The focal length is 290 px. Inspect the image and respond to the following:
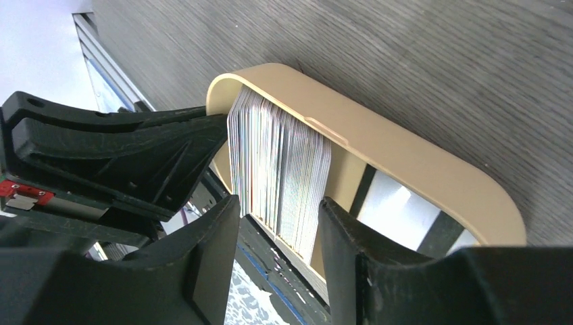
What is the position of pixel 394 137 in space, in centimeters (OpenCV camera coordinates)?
(5.1, -1.3, 13.4)

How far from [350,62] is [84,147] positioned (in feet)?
0.47

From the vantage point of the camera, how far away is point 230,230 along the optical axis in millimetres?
122

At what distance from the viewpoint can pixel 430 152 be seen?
12.9 cm

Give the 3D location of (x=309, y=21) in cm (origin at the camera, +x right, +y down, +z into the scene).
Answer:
(1.5, -8.1, 16.3)

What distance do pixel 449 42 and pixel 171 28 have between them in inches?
9.60

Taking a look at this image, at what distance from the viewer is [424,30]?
124mm

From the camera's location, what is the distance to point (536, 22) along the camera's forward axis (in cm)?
9.9

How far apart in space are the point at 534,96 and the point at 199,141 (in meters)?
0.18

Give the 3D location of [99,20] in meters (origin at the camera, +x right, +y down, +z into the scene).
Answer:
(-0.254, -0.202, 0.401)

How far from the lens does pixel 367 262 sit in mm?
63

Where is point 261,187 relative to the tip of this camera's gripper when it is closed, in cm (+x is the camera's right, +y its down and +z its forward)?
(-0.9, -0.6, 2.2)

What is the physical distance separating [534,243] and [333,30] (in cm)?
13.9

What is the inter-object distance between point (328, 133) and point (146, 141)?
106 mm

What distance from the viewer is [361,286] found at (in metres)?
0.07

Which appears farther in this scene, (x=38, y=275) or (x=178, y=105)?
(x=178, y=105)

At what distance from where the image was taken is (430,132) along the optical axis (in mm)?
141

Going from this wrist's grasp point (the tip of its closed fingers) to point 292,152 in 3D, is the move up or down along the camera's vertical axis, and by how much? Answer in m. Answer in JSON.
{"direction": "up", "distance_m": 0.025}

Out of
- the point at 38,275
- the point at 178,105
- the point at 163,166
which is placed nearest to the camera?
the point at 38,275

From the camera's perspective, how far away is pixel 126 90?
1.457 ft

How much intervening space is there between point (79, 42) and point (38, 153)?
49.9cm

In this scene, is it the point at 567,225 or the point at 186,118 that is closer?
the point at 567,225

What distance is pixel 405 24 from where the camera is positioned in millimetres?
128

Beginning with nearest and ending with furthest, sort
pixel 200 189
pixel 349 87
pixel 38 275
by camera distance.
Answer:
1. pixel 38 275
2. pixel 349 87
3. pixel 200 189

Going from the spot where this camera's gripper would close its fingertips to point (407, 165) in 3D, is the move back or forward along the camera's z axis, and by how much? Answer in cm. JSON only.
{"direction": "back", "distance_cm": 2.9}

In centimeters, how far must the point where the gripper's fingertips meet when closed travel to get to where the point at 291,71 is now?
7.8

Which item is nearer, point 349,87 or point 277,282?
point 349,87
